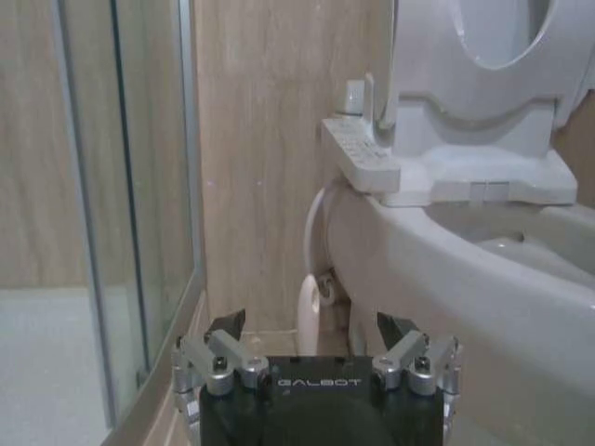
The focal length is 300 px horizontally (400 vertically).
Is the spot at (312,183) located more distant from the camera compared to the spot at (165,389)? Reply YES or NO.
YES
From the camera's point of view, which is nearer: the spot at (454,260) or the spot at (565,229)?
spot at (454,260)
How far away does the spot at (25,65) sit from the point where this was shot (inches)?
29.3
What distance separates the spot at (494,163) from the camera (inches)?
23.1
Estimate the distance between the camera and the spot at (500,146). (Unit: inches)
23.8
